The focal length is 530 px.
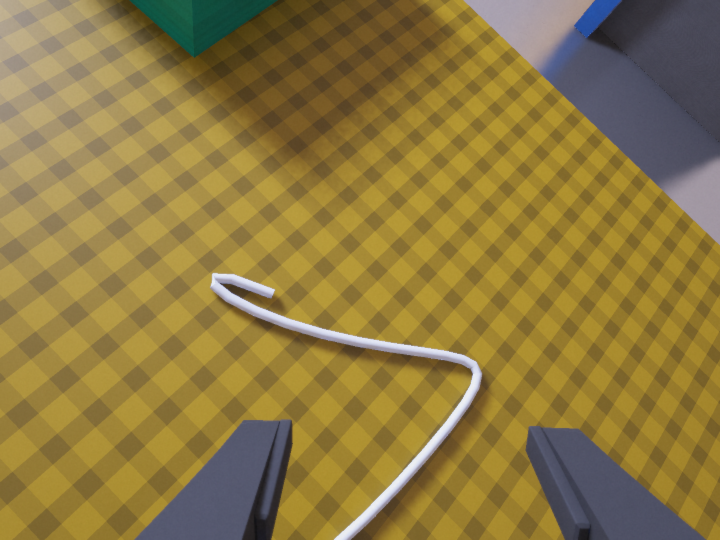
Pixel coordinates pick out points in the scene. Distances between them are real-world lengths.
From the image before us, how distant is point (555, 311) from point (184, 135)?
19.4 centimetres

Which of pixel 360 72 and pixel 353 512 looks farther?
pixel 360 72

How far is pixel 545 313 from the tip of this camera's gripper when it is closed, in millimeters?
171

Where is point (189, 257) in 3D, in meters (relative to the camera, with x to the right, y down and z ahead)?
(-0.071, -0.005, 0.220)

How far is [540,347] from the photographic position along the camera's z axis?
0.821 feet

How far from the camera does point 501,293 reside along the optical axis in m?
0.254

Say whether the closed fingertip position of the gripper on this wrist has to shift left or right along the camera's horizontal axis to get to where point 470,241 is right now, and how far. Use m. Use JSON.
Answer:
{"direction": "right", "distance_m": 0.044}

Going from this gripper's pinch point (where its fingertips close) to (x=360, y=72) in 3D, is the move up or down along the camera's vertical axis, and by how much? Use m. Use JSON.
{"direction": "up", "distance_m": 0.136}

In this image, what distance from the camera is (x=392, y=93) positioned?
275 millimetres

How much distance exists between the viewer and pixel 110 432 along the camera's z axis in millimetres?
192

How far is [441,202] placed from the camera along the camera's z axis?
262 millimetres

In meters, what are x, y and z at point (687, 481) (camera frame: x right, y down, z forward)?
(0.154, 0.099, 0.248)

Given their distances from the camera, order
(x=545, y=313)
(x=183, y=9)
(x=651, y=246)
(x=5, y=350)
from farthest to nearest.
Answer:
(x=651, y=246) → (x=545, y=313) → (x=183, y=9) → (x=5, y=350)

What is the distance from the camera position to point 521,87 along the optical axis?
11.85 inches

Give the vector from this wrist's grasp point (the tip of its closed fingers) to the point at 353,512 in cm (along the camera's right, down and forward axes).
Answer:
(-1.2, 6.1, 9.9)

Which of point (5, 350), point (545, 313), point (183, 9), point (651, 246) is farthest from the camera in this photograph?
point (651, 246)

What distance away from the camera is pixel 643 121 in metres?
1.356

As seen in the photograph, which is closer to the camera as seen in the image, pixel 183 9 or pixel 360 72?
pixel 183 9

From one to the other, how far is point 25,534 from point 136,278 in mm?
95

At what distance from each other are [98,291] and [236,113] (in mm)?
102

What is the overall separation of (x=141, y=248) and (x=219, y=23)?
0.113 m

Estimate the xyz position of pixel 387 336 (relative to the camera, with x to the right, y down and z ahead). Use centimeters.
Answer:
(1.2, 2.9, 23.2)

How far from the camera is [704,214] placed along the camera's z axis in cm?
130.7

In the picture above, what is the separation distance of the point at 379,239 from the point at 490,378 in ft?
0.266

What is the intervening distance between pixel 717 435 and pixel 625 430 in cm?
5.4

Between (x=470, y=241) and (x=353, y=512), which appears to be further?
(x=470, y=241)

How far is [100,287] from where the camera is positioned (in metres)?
0.207
